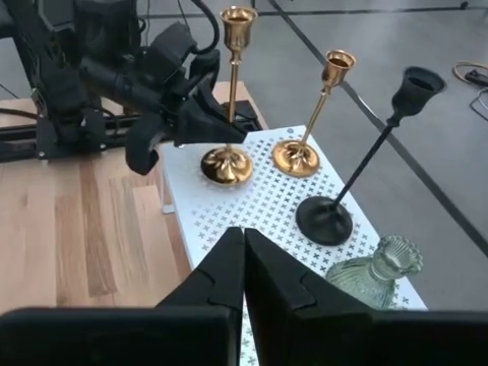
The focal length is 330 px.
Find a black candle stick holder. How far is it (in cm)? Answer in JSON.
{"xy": [323, 218], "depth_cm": 38.3}
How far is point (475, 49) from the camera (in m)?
3.093
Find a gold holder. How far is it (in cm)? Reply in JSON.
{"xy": [296, 158], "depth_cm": 45.0}
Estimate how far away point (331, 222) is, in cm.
38.2
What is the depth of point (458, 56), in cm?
296.8
